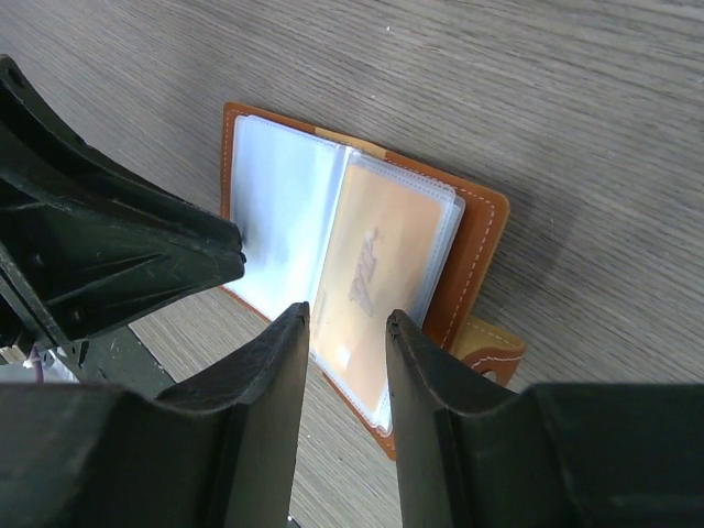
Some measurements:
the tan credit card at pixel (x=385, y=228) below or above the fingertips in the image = above
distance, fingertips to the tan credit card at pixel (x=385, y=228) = 35 mm
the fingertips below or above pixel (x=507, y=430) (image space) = above
